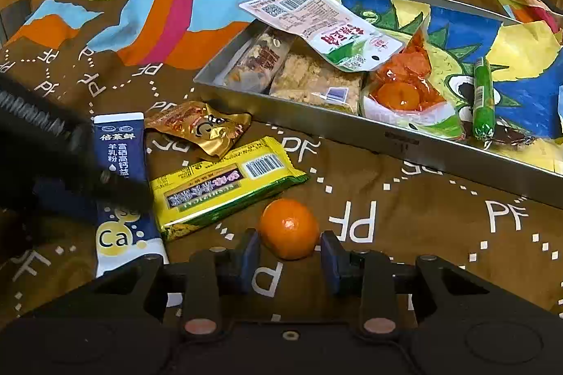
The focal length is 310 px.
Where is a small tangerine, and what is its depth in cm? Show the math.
Location: (289, 228)
Edges: (266, 205), (311, 252)
Apparent span = √((311 - 266)² + (252 - 205)²) = 65 px
Real span ≈ 3.2 cm
Distance from the camera = focal length × real span / apparent span = 310 × 3.2 / 65 = 15.3 cm
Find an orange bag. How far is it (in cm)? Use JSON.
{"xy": [402, 87], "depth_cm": 22.6}
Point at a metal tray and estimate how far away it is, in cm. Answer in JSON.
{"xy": [328, 124], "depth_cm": 22.1}
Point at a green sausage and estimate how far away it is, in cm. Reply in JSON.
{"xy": [483, 96], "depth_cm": 20.4}
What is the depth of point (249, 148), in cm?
21.8
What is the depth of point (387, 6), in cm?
35.1
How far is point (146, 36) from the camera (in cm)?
36.2
